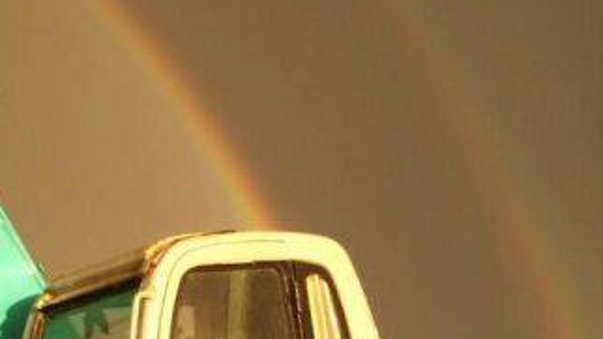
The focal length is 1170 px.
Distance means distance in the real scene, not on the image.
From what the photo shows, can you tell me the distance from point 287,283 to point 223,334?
0.47 meters

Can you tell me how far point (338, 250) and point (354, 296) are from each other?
0.84ft

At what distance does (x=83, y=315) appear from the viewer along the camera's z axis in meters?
5.29

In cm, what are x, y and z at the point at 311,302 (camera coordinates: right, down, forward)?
(5, 66, 579)

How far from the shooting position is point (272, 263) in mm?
5658

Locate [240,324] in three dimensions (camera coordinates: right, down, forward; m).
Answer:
(-0.29, 0.73, 5.49)

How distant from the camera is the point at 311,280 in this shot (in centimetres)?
583

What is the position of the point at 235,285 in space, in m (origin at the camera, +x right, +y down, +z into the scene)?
(-0.31, 0.55, 5.48)

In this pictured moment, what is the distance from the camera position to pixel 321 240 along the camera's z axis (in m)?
5.99

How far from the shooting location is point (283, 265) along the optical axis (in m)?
5.70

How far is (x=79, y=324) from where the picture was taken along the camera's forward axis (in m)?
5.29

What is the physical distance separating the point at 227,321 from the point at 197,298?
9.8 inches

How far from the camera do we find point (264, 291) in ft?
18.4

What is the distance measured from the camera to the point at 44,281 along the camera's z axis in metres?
5.77

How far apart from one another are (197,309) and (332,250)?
39.7 inches

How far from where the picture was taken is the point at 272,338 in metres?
5.58

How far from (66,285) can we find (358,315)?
1510mm

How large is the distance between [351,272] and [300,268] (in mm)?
384
